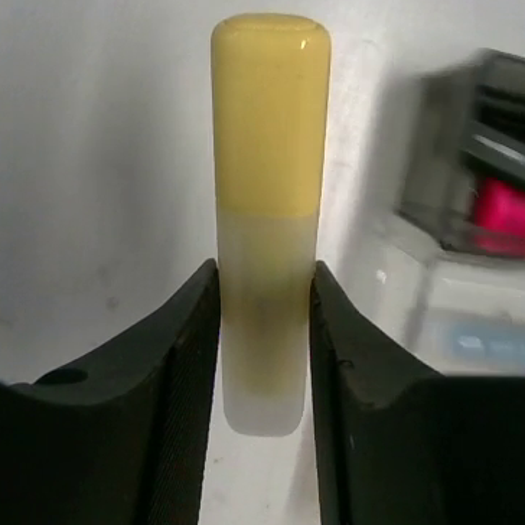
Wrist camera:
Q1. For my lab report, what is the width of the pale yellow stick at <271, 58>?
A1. 0.9in.

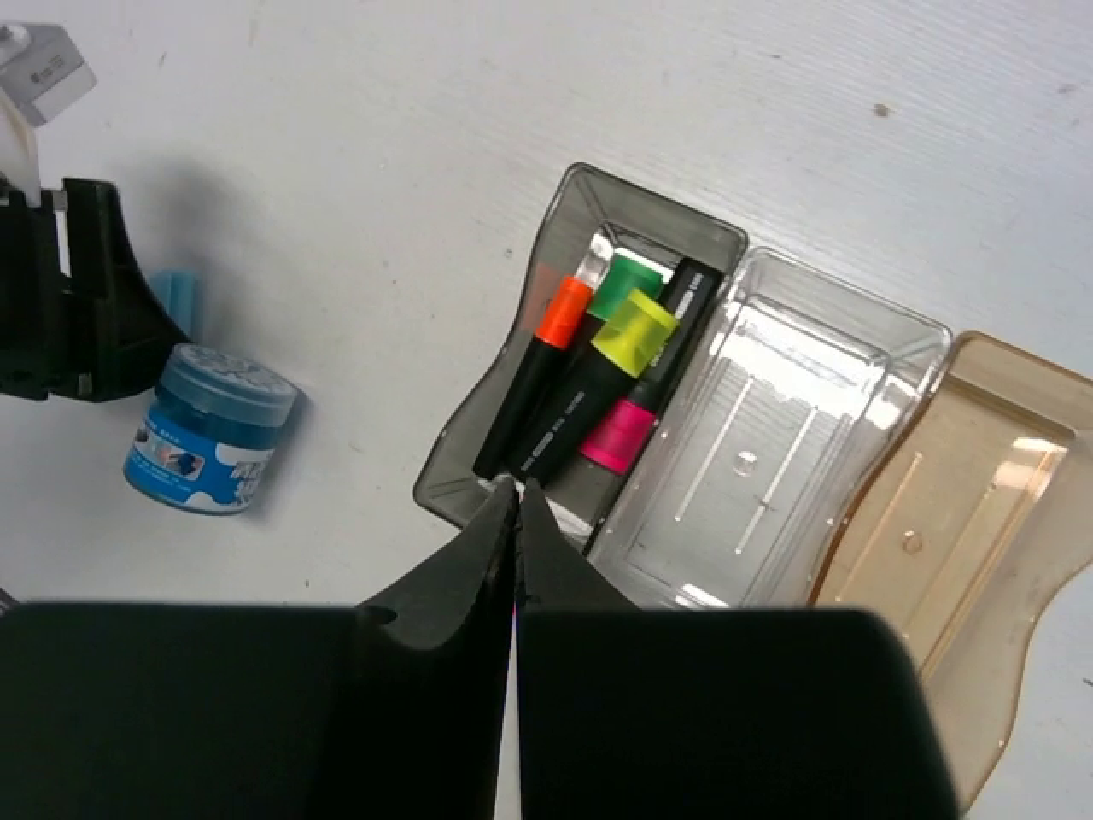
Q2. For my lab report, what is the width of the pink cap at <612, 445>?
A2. 0.9in.

